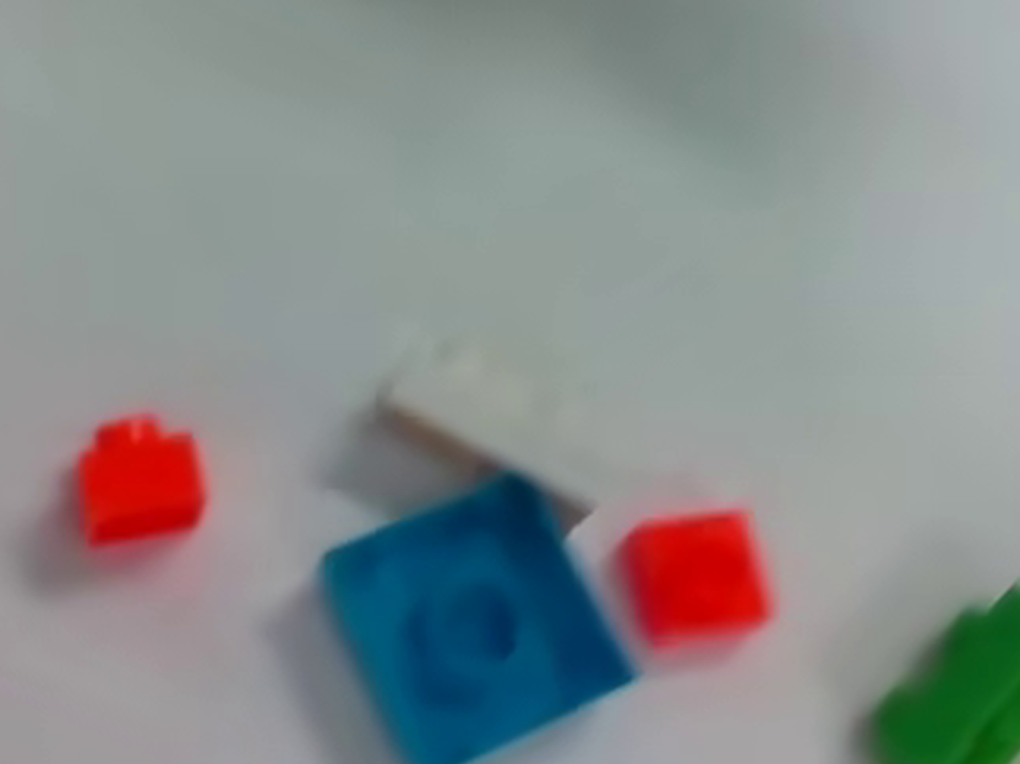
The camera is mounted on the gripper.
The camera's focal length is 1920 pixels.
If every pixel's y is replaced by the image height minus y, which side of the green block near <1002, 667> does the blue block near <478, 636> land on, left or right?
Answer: left
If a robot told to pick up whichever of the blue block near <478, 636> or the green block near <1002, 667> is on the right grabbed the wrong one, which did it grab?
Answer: the blue block
